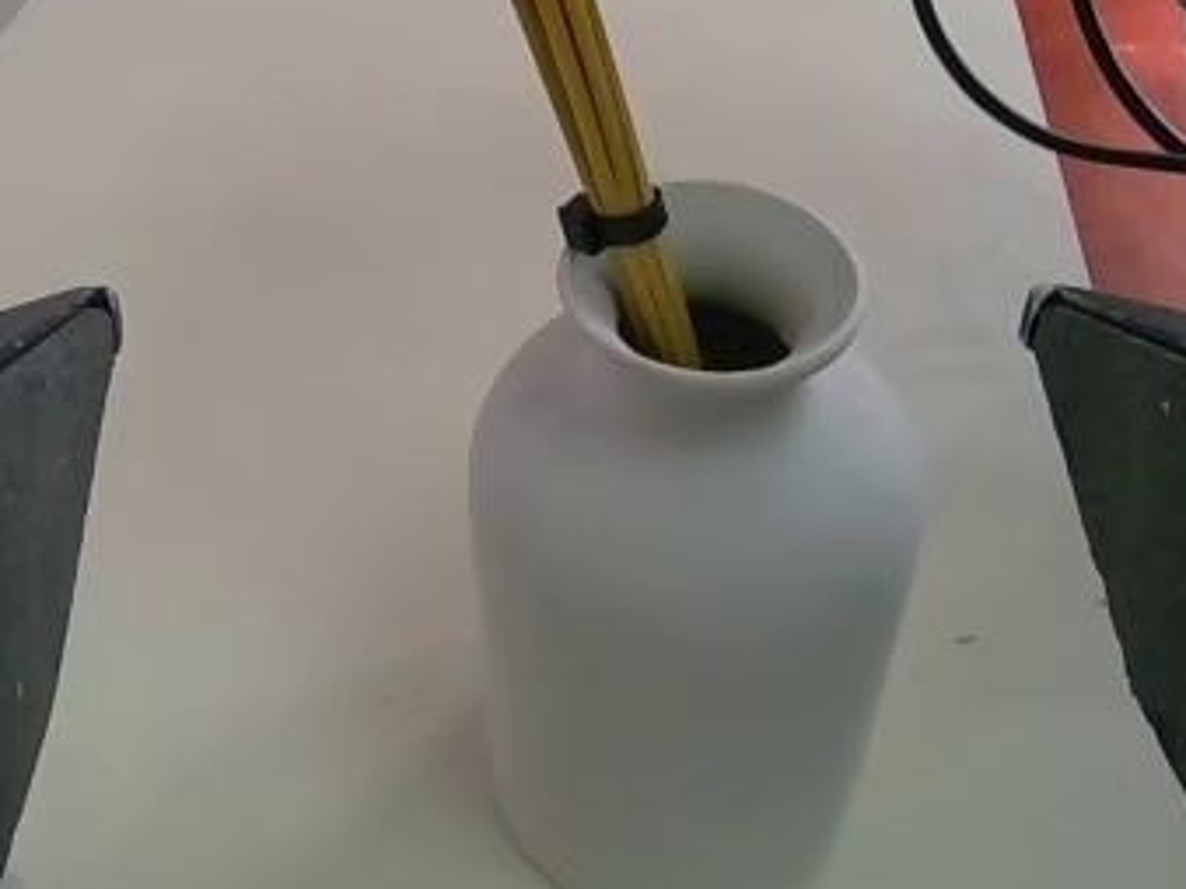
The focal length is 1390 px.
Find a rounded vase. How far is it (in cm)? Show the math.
Location: (687, 607)
Opposite edges: (477, 556), (918, 556)
Size in the image = 918 - 477 = 441 px
True size: about 7.1 cm
Distance = focal length * true size / size in the image = 1390 * 7.1 / 441 = 22.4 cm
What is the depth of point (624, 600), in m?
0.212
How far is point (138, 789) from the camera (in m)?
0.296
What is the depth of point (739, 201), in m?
0.225
